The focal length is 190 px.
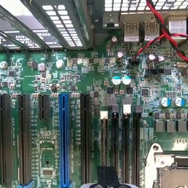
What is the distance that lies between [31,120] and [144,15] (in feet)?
0.47

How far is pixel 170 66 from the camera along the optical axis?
187 mm

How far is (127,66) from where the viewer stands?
18.8cm

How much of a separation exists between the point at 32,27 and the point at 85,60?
0.228 feet

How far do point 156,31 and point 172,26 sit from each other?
0.052ft

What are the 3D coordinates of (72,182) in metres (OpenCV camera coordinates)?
(-0.022, 0.089, 0.190)

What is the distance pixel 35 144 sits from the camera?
0.636 ft

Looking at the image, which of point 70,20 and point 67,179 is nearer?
point 70,20

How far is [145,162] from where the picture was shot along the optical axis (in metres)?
0.18

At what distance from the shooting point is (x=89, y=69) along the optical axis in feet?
0.63

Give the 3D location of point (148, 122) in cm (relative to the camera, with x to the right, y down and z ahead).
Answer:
(5.3, 2.7, 18.7)

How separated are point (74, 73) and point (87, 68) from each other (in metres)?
0.01

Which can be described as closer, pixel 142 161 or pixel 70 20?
pixel 70 20

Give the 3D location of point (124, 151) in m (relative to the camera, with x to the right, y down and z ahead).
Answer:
(0.030, 0.056, 0.185)

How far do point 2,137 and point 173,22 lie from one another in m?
0.19

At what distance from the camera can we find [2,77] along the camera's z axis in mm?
196

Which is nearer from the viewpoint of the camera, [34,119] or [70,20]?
[70,20]

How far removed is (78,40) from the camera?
0.16m

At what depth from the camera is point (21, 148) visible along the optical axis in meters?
0.18

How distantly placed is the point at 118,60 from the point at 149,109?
5.6 centimetres

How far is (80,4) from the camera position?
0.10m
